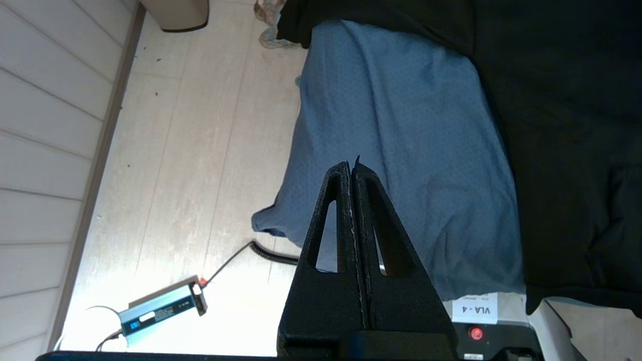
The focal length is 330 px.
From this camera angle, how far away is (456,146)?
44.8 cm

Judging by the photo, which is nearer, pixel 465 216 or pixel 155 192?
pixel 465 216

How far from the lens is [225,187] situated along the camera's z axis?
1087 millimetres

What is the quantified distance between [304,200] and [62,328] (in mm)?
1107

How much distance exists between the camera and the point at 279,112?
1113 mm

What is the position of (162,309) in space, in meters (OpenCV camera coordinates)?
(-0.516, 0.400, 1.035)

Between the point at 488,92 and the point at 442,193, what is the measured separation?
156 millimetres

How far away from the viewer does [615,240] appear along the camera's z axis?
411 millimetres

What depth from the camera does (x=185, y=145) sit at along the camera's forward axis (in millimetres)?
1116

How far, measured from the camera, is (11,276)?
902mm

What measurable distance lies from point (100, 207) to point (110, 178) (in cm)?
10.3

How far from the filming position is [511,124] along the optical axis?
44.2 centimetres

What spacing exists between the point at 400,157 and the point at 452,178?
76 millimetres

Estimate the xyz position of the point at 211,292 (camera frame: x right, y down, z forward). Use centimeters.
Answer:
(-35.9, 34.8, 104.1)

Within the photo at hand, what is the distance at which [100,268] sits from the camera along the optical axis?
1077 mm

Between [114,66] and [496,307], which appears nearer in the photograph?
[496,307]

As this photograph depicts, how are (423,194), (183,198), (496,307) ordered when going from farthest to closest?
(183,198) > (496,307) > (423,194)

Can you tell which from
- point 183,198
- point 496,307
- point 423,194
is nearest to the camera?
point 423,194

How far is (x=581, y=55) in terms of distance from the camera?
0.429 m

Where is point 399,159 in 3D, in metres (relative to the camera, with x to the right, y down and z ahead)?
(0.104, -0.034, 0.445)

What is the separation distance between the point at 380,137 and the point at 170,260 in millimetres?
905

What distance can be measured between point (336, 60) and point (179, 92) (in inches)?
33.46

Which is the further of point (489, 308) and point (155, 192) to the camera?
point (155, 192)
